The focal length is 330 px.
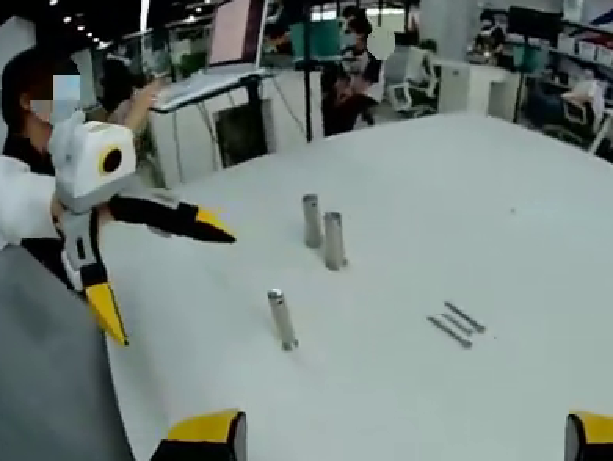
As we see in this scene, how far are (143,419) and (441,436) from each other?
257 mm

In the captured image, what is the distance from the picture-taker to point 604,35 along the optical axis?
9.093 ft

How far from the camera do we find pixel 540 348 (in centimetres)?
24.1

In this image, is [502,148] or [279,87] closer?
[502,148]

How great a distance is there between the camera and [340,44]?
1.772m

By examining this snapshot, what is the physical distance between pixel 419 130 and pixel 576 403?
763mm

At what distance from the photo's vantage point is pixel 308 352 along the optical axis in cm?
28.7

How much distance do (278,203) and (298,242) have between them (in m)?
0.121

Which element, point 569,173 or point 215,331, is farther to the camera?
point 569,173

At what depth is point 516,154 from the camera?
2.190 ft

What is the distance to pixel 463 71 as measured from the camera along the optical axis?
2.879 m

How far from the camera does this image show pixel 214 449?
0.242 feet

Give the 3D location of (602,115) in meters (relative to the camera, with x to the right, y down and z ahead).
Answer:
(3.505, -1.637, 2.742)

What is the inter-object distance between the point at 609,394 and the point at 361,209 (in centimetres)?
40.1

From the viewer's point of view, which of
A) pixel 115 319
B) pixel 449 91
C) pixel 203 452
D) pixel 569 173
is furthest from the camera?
pixel 449 91

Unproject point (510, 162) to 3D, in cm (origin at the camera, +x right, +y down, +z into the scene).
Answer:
(43.6, -16.5, 62.4)

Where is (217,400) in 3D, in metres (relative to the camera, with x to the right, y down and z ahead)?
(-0.084, 0.141, 0.254)

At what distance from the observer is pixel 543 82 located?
3.776m

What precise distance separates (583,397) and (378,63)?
2584 millimetres

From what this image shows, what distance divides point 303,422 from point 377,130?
0.753 m

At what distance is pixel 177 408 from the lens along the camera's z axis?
9.83 inches

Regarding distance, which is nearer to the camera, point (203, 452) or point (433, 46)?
point (203, 452)

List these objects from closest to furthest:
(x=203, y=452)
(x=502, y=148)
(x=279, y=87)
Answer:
(x=203, y=452), (x=502, y=148), (x=279, y=87)
